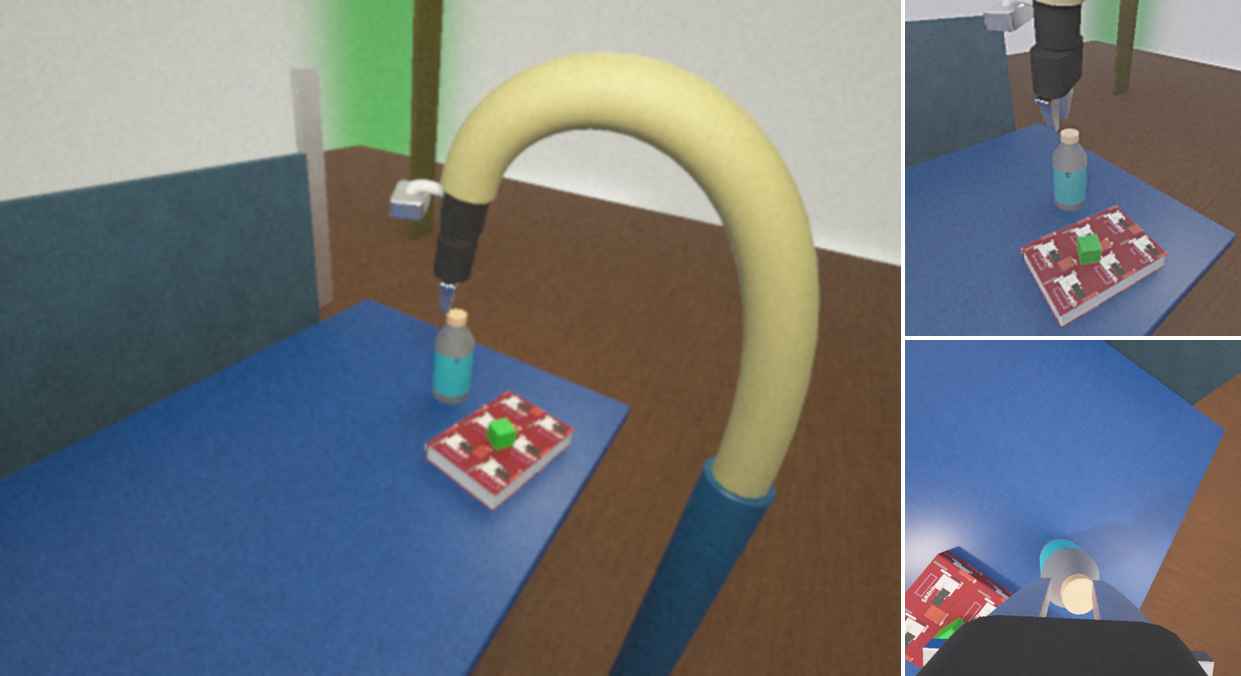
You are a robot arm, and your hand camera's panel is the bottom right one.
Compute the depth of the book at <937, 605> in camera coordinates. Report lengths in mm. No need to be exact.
255mm
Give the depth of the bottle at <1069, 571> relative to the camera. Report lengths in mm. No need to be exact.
186mm
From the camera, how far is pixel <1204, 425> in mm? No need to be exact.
366mm
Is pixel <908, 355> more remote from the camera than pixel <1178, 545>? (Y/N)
N
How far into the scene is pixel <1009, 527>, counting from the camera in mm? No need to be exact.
302mm
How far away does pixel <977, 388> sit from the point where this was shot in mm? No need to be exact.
300mm
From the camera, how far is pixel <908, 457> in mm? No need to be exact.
282mm
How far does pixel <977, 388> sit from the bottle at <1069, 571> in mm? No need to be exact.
287mm
